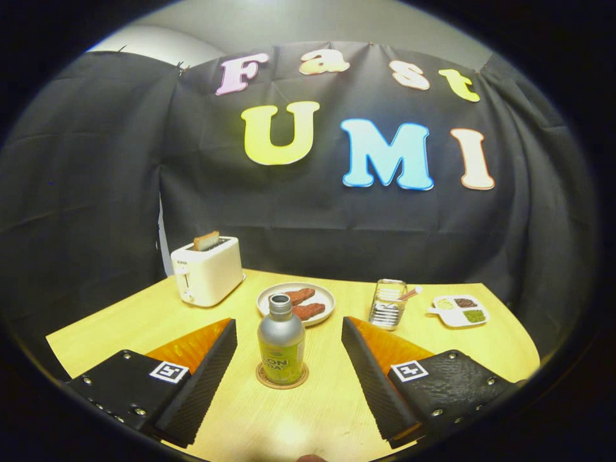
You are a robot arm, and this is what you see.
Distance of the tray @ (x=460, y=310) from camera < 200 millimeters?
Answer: No.
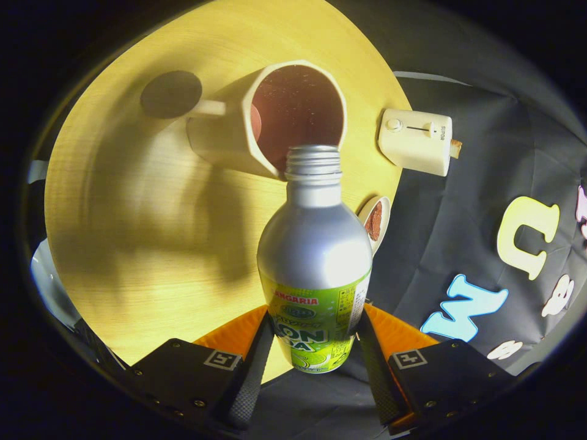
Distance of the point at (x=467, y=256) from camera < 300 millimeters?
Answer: No.
